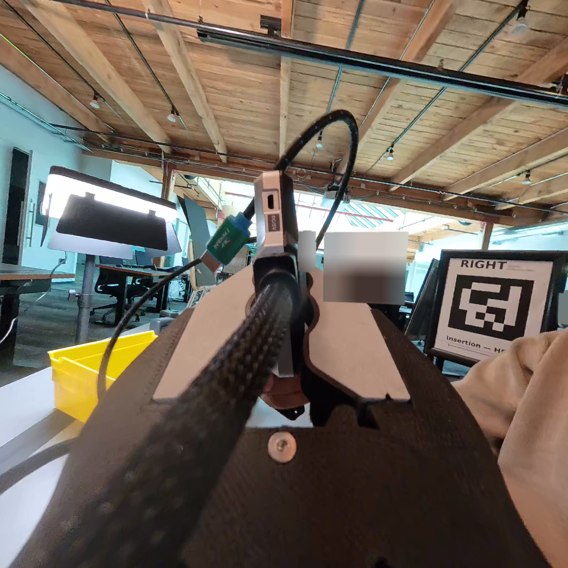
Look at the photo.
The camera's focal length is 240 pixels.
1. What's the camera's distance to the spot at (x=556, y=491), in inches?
Approx. 10.2 in.
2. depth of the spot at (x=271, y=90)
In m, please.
Approx. 3.285 m.
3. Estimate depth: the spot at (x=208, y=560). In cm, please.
Approx. 3.7 cm.
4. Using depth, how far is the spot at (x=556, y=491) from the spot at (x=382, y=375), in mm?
Approx. 383 mm.
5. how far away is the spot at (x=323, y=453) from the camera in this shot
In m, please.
Approx. 0.049 m.
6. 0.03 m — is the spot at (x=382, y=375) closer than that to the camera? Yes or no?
No.
